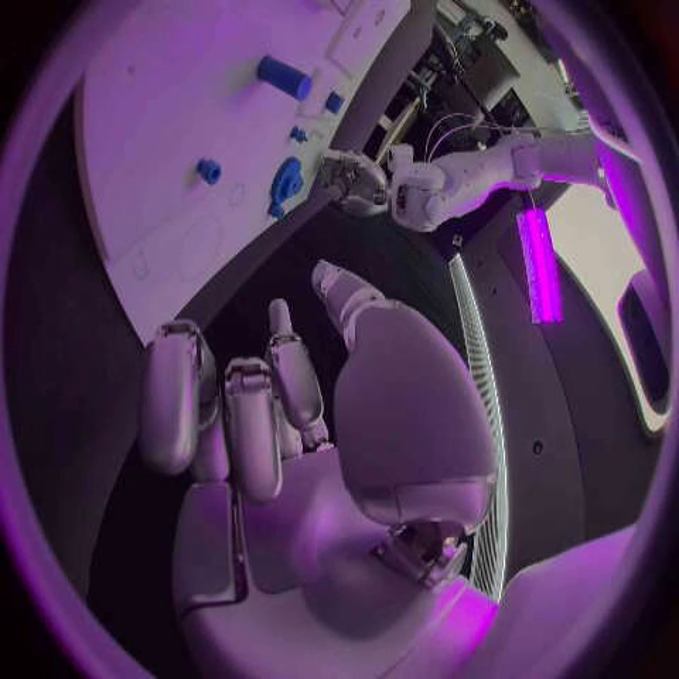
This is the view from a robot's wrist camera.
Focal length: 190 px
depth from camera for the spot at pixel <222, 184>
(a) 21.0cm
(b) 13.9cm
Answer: (b) 13.9cm
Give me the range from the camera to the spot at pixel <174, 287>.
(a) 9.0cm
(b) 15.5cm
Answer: (b) 15.5cm
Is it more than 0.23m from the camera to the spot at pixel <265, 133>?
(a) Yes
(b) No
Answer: (b) No
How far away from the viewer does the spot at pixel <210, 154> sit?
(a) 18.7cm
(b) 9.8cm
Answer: (b) 9.8cm
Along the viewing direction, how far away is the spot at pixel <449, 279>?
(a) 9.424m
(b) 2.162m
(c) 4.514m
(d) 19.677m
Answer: (b) 2.162m
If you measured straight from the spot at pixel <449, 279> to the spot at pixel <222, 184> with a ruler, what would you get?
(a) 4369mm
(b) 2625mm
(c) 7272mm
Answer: (b) 2625mm
